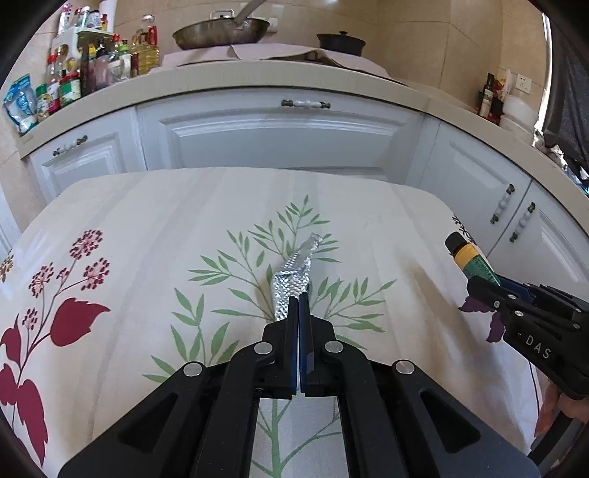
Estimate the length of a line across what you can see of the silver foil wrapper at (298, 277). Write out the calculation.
Physical size ≈ 2.6 cm
Edges: (282, 265), (308, 285)
Size in the image = √((308 − 282)² + (285 − 265)²) = 33 px
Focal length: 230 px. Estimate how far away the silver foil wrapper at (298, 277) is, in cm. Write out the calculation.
Distance from the camera = focal length × physical size ÷ size in the image = 230 × 2.6 ÷ 33 = 18.1 cm
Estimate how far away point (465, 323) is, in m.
0.15
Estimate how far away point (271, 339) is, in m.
0.08
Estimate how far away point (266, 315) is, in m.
0.15
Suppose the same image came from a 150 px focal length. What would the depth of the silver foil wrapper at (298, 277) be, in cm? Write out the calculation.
Distance from the camera = focal length × physical size ÷ size in the image = 150 × 2.6 ÷ 33 = 11.8 cm
